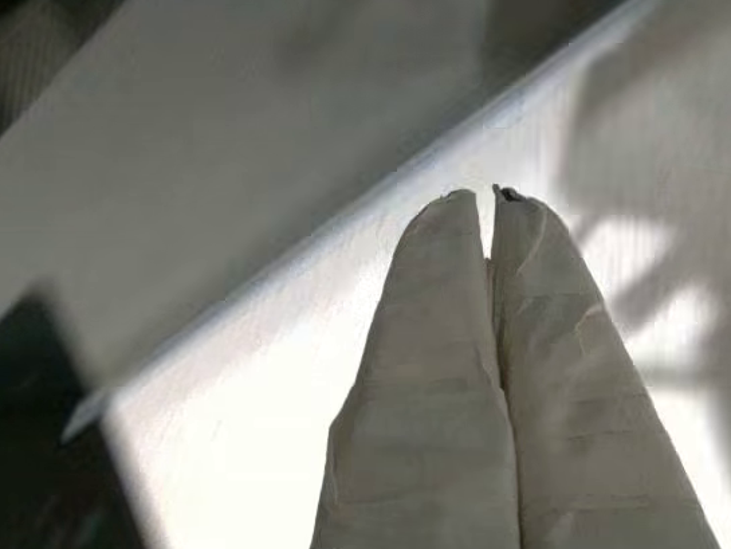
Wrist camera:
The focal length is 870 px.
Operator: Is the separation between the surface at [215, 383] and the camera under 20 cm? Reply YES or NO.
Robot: NO
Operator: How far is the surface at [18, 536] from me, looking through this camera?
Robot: 54.3 cm
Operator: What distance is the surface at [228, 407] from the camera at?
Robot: 45.3 cm
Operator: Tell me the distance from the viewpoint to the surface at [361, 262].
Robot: 41.0 cm
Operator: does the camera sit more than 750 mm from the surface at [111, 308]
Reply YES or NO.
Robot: NO
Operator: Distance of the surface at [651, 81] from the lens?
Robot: 33.7 cm
